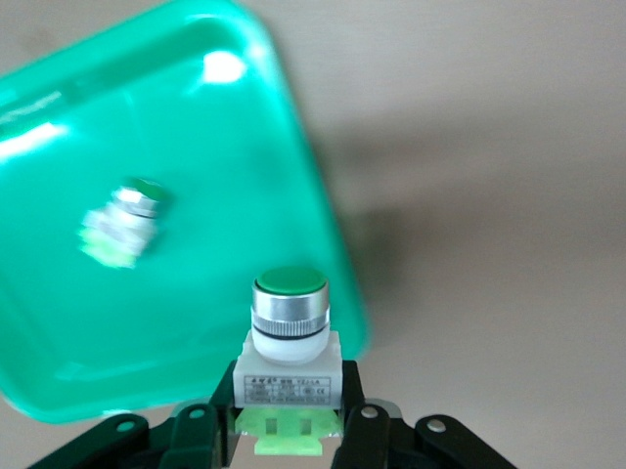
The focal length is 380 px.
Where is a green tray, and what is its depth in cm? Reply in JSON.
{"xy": [174, 100], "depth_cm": 24.9}
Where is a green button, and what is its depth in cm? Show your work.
Pixel: (284, 280)
Edge pixels: (256, 281), (326, 281)
Size in the image = 326 - 256 = 70 px
True size ~ 2.6 cm
Depth = focal length * true size / size in the image = 380 * 2.6 / 70 = 14.1 cm
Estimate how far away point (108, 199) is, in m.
0.284
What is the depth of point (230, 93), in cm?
24.3
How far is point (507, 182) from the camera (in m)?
0.249
